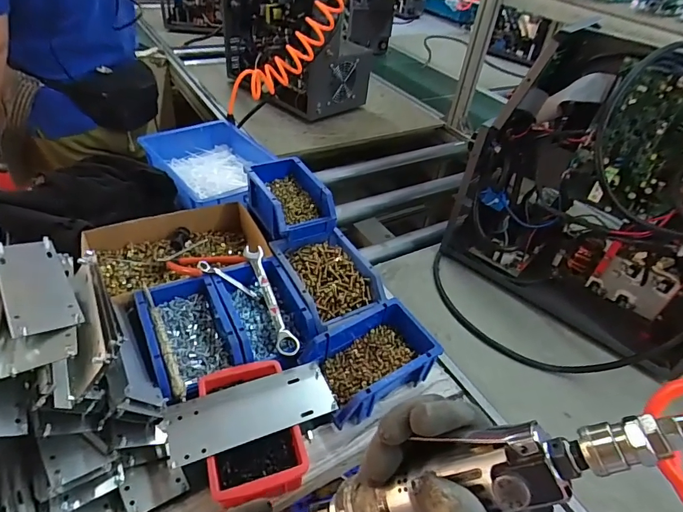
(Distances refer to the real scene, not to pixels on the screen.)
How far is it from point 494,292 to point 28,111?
1156 mm

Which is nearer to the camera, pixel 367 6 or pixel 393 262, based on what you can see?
pixel 393 262

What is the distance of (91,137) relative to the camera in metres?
1.112

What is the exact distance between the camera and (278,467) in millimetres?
450

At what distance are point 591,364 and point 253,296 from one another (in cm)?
54.8

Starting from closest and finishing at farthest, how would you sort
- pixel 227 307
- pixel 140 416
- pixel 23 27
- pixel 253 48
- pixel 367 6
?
pixel 140 416 < pixel 227 307 < pixel 23 27 < pixel 253 48 < pixel 367 6

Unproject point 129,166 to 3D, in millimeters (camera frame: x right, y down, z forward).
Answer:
(-389, -165, 781)

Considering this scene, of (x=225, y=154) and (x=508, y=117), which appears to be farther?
(x=225, y=154)

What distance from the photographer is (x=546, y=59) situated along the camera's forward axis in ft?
1.964

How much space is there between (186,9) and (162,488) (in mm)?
1970

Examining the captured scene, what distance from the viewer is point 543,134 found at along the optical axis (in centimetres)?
69.1

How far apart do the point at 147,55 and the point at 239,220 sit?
1172mm

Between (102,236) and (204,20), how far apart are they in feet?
5.079

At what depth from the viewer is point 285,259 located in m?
0.651

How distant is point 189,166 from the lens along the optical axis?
904 millimetres

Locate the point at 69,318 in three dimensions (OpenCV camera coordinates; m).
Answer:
(-0.279, 0.064, 0.436)

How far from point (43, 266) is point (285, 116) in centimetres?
88.3

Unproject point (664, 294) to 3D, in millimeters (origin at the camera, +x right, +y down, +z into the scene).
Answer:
(517, 62, 680)

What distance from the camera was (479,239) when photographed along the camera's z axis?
796 millimetres

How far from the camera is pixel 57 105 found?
103.4cm

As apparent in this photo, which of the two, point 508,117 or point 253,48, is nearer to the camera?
point 508,117

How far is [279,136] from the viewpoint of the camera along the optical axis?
118.5 cm

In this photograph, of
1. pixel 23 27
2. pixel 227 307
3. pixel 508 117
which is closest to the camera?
pixel 227 307
